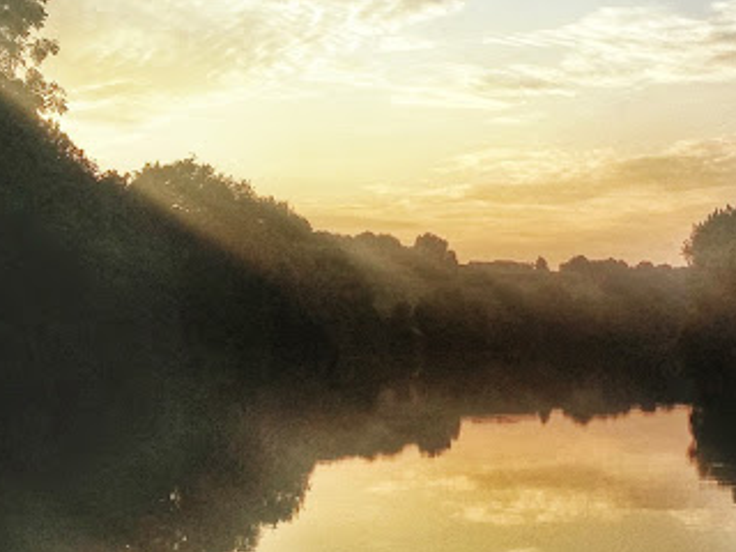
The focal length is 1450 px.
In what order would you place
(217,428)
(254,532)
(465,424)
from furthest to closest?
(465,424) → (217,428) → (254,532)

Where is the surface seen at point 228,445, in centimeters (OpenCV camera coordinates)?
(-448, 549, 4790)

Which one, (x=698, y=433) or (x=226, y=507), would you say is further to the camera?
(x=698, y=433)

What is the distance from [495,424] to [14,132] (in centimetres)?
2665

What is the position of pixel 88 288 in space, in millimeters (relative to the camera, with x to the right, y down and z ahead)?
(-14881, 665, 79445)

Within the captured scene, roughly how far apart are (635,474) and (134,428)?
1936cm

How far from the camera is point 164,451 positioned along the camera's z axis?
45.4 m

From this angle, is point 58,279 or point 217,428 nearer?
point 217,428

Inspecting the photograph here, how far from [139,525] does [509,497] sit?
1027cm

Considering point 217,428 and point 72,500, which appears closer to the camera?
point 72,500

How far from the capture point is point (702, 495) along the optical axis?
3657 centimetres

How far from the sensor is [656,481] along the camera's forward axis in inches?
1583

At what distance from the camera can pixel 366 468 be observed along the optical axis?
146 ft

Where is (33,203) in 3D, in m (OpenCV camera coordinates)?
(-15.84, -3.46, 70.74)

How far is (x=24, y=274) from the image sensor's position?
69.2m

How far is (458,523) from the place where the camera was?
31.8 m

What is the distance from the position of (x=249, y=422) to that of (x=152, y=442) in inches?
416

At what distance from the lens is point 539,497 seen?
36.5 m

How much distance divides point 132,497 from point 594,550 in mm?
11969

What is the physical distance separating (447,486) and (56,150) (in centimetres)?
4370

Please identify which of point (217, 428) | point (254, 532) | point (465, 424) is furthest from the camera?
point (465, 424)

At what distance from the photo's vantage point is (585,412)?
76.2 meters

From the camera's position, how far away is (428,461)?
47.4m
